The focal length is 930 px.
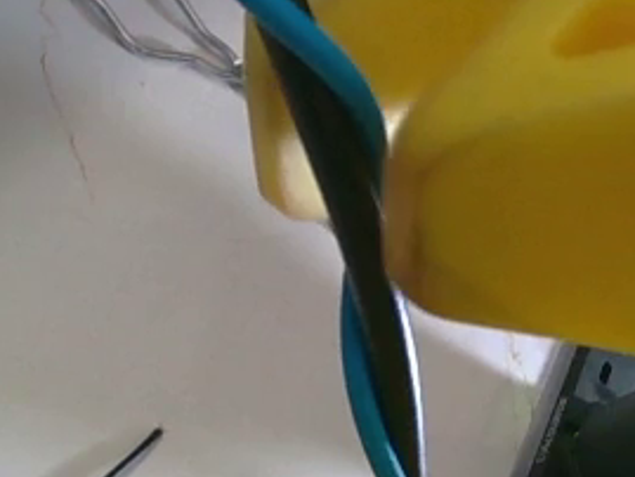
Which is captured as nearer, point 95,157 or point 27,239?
point 27,239

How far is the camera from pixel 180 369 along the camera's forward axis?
35.0 centimetres

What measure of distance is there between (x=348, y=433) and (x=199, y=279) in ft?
0.282

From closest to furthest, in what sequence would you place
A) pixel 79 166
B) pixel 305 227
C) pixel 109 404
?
pixel 109 404 < pixel 79 166 < pixel 305 227

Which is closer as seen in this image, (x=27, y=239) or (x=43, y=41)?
(x=27, y=239)

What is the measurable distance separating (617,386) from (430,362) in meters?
0.117

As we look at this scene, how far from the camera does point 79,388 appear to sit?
326mm

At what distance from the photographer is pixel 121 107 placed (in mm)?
390

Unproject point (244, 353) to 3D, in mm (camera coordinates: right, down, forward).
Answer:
(-28, 44, 370)

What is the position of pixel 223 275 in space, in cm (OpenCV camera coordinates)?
(-3.7, 1.4, 38.1)

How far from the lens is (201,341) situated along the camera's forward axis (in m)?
0.361

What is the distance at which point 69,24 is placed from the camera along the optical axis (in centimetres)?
39.4

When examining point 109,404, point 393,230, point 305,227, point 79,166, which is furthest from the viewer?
point 305,227

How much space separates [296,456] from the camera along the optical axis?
36.1cm

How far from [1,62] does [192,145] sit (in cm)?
8.2

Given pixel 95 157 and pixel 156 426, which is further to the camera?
pixel 95 157

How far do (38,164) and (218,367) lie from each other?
101mm

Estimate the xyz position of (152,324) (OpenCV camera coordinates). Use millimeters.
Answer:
(-60, 31, 353)

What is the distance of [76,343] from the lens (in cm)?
33.3

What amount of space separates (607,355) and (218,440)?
232 mm

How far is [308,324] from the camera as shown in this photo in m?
0.394

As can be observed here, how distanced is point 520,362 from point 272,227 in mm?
147

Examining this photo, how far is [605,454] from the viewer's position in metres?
0.402
